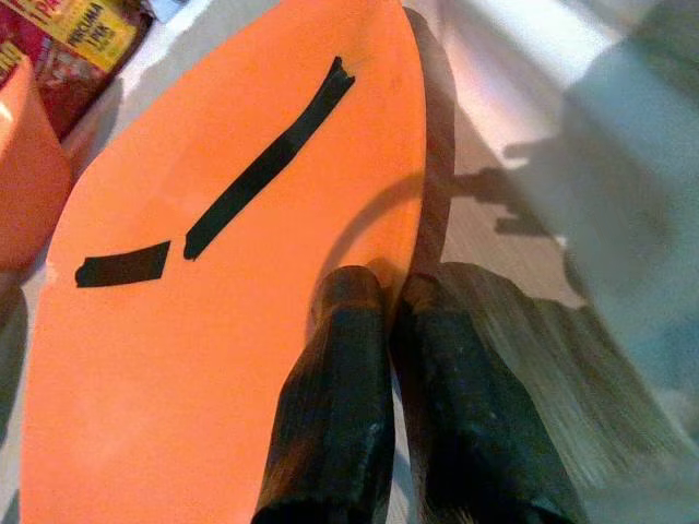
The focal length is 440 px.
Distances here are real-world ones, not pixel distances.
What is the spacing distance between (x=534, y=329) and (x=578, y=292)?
12 millimetres

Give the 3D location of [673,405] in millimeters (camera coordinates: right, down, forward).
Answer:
(57, 26, 77)

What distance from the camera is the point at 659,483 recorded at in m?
0.07

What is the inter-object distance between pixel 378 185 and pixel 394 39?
4.8cm

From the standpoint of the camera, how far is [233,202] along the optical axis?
0.17m

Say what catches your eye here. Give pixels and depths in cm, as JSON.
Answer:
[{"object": "plate", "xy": [217, 273], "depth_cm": 15.3}]

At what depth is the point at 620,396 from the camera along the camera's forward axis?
0.268ft

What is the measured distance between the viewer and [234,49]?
0.682 feet

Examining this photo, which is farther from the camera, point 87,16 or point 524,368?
point 87,16

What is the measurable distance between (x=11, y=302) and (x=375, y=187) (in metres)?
0.30

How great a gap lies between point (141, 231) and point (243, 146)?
0.234 feet

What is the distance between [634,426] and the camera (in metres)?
0.08

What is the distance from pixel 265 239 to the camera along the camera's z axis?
144 mm

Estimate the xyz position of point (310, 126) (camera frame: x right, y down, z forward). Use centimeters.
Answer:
(-1.3, -4.5, 15.3)

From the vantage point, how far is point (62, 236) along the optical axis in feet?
0.83

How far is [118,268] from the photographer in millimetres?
209

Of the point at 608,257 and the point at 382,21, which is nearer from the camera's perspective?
the point at 608,257

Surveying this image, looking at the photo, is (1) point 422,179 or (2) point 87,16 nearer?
(1) point 422,179
